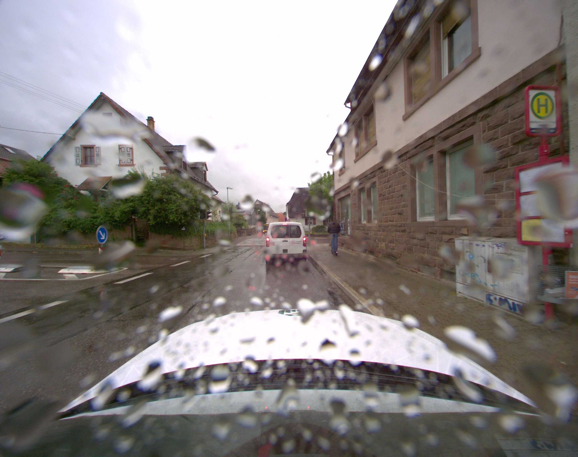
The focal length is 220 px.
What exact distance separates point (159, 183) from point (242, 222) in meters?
29.0

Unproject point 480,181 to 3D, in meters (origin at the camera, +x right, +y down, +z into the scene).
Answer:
(3.52, -0.84, 4.06)

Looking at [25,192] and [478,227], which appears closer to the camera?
[478,227]

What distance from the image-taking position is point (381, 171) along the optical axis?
7.91m

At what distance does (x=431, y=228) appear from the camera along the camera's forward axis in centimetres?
533

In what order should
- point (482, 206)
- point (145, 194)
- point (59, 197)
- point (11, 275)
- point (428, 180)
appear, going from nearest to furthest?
1. point (482, 206)
2. point (428, 180)
3. point (11, 275)
4. point (145, 194)
5. point (59, 197)

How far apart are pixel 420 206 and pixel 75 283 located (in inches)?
457

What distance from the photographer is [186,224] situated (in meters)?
15.5

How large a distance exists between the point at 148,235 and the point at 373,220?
54.2 feet

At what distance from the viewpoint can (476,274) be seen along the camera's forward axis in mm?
3704

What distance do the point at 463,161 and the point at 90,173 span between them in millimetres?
22845

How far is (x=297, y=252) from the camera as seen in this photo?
896cm

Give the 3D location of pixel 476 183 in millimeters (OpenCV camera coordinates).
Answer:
(3518, -824, 4142)

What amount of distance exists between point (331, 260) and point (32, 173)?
65.5 ft

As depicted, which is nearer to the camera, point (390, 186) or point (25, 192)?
point (390, 186)

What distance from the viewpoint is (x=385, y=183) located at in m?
7.72

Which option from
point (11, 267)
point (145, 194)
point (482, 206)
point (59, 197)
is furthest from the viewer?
point (59, 197)

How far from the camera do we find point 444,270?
5119 mm

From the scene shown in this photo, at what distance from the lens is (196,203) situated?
1479 centimetres

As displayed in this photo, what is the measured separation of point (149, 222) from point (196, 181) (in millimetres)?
8003

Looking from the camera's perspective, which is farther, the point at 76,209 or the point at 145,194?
the point at 76,209

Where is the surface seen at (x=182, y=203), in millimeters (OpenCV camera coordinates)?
(-7102, -1517, 13888)

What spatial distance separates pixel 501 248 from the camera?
330 cm
